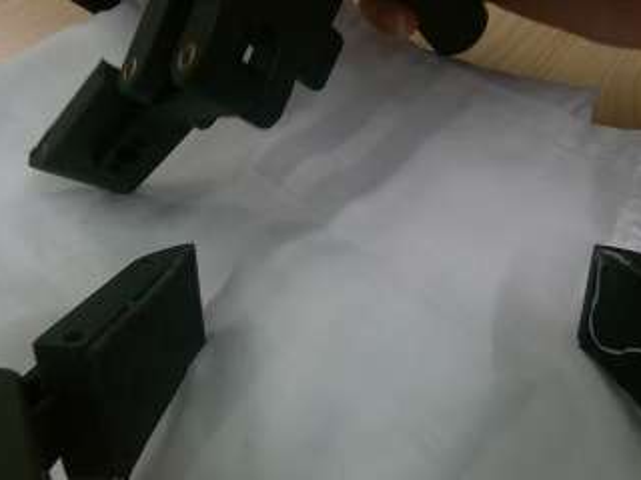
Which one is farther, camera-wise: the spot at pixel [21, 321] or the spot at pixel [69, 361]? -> the spot at pixel [21, 321]
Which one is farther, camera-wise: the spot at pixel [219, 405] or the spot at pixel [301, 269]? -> the spot at pixel [301, 269]
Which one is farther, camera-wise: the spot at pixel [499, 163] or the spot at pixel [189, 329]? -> the spot at pixel [499, 163]
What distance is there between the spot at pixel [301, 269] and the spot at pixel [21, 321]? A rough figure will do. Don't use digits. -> three inches
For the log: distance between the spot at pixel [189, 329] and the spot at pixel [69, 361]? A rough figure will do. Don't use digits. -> one inch
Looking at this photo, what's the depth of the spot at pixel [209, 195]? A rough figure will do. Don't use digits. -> six inches
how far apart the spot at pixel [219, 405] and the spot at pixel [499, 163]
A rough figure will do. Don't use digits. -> five inches
